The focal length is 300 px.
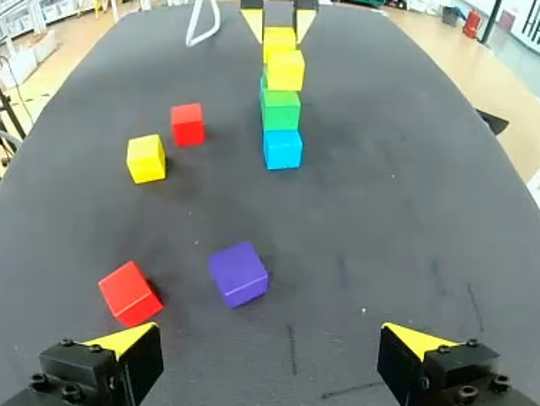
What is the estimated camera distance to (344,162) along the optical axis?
0.292 m

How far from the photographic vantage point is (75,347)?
0.065m

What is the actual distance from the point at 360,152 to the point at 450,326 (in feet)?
0.626

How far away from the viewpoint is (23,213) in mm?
241

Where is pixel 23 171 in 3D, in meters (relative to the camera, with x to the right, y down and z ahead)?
(-0.300, -0.044, 0.277)

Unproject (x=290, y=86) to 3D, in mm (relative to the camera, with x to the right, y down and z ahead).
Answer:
(17, -103, 255)

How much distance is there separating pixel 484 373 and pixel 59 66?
323.1cm

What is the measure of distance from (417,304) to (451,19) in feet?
16.512

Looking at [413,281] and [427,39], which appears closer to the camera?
[413,281]

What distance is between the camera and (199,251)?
0.227 meters

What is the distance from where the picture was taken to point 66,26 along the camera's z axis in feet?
9.765

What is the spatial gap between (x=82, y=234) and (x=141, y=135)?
0.428 feet

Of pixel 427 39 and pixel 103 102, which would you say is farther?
pixel 427 39

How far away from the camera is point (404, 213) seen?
257 millimetres

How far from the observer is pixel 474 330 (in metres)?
0.187

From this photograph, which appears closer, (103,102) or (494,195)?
(494,195)

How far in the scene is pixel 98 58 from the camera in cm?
44.8

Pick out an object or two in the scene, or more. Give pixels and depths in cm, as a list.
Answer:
- purple cube [238,273]: 18.5 cm
- red cube [131,290]: 17.4 cm
